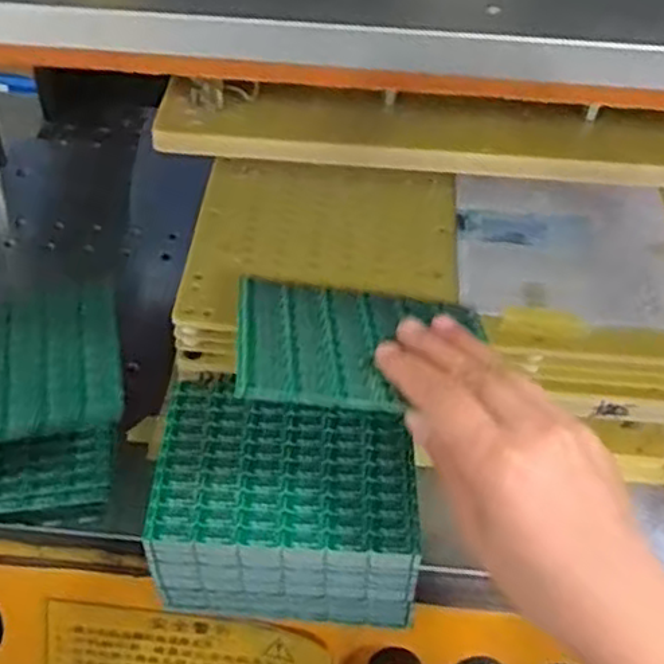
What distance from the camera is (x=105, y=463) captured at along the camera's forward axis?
0.472 meters

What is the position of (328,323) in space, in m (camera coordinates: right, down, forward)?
(-0.002, -0.004, 0.413)

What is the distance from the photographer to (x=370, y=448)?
42.1cm

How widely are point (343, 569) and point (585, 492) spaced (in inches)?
4.84

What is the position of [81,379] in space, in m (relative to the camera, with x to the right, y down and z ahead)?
(-0.132, 0.025, 0.439)

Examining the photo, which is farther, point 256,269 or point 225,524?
point 256,269

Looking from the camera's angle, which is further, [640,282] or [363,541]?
[640,282]

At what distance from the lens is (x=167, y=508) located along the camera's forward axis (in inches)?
15.31

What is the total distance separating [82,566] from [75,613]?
26 mm

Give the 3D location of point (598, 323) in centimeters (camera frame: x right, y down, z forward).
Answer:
(14.2, -0.4, 45.9)

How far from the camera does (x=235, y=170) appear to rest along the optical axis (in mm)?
552

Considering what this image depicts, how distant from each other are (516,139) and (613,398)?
0.160 m

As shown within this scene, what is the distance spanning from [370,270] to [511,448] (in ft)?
0.618

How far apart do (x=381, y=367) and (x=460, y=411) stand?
5.0 cm

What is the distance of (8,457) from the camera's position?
46.5 centimetres

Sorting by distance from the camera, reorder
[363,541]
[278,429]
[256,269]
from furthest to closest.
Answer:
[256,269]
[278,429]
[363,541]

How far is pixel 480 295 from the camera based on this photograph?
47.5 centimetres

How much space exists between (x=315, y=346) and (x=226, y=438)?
0.070m

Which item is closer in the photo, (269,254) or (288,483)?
(288,483)

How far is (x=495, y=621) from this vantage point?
1.448 feet

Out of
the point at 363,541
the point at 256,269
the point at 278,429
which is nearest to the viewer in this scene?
the point at 363,541

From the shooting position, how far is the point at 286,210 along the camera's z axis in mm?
526

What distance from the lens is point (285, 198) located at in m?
0.533
